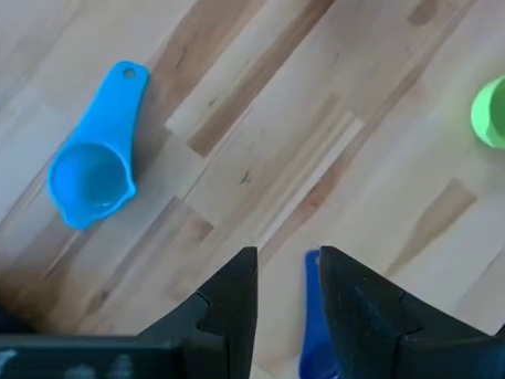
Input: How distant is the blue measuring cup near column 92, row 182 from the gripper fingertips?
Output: 245 millimeters.
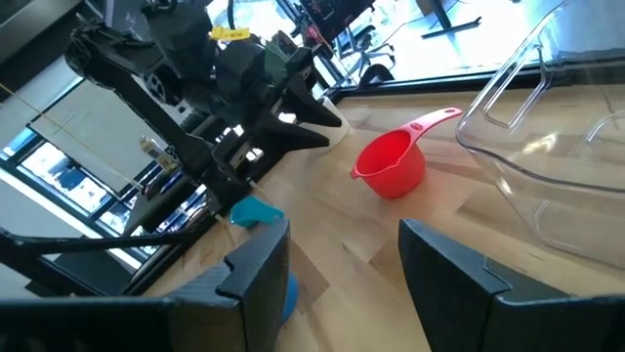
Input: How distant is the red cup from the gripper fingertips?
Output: 251 millimeters.
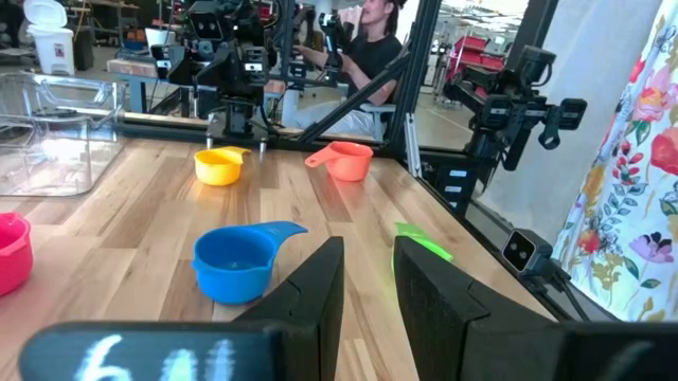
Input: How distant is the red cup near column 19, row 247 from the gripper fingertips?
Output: 327 millimeters.
